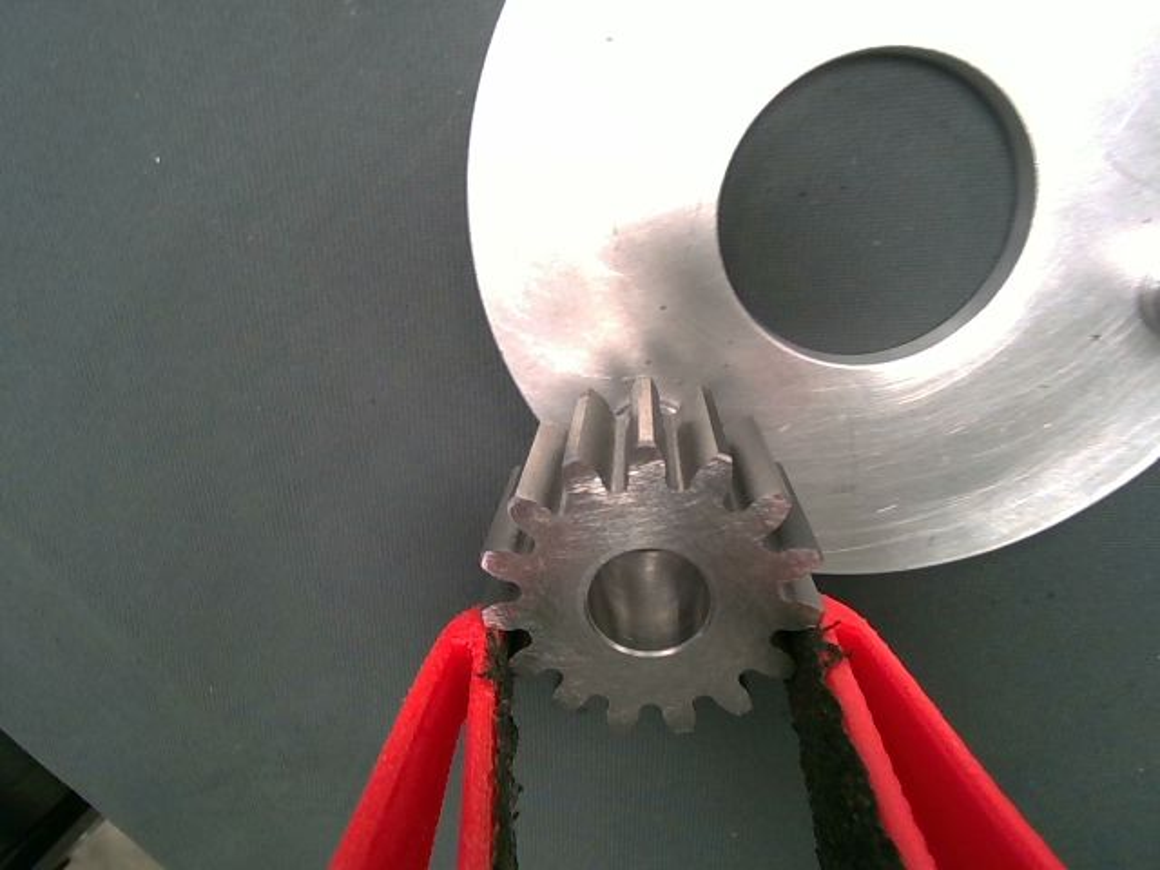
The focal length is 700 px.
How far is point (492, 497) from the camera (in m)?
0.151
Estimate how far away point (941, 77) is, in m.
0.111
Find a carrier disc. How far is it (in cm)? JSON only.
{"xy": [599, 292], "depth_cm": 12.4}
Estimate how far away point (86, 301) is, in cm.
14.4
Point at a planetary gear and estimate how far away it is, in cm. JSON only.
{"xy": [651, 580], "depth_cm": 9.0}
